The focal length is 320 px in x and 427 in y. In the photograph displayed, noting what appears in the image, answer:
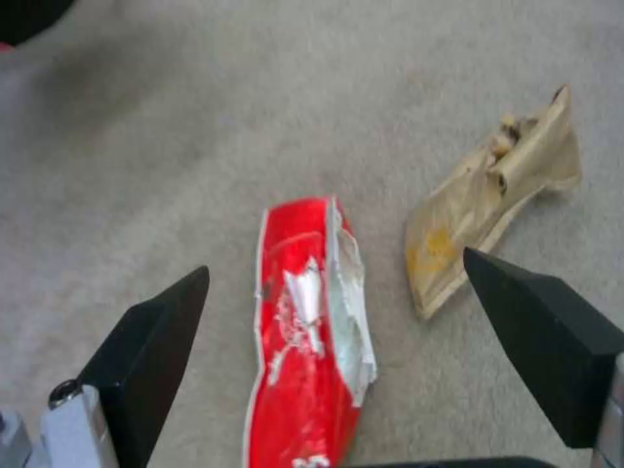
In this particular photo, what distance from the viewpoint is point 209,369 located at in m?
0.237

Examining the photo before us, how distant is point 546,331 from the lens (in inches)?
3.32

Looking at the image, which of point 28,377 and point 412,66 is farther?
point 412,66

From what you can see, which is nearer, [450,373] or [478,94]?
[450,373]

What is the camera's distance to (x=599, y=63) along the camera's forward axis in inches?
15.09

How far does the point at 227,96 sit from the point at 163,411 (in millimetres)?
327

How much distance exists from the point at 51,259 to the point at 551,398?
1.164ft

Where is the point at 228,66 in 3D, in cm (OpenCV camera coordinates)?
(-10.3, -15.3, 39.7)

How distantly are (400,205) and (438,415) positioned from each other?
0.137 m

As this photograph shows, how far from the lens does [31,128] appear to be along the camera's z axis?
35.7cm

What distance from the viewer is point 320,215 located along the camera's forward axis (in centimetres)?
24.2

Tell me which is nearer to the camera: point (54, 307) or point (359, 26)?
point (54, 307)

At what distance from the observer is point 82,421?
66mm

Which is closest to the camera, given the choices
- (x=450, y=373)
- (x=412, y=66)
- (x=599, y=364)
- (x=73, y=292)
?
(x=599, y=364)

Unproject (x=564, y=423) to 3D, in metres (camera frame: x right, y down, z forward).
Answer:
(0.064, 0.037, 0.080)

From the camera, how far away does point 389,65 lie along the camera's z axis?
391 millimetres

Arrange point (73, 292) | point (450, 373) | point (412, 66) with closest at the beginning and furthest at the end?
point (450, 373) < point (73, 292) < point (412, 66)

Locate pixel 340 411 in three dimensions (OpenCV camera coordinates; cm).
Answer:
(1.6, 7.6, 17.9)

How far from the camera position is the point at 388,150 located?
32.8 centimetres

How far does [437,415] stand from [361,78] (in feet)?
0.930

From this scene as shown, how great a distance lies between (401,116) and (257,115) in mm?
158

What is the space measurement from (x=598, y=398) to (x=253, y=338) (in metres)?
0.208

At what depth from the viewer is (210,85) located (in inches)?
15.00
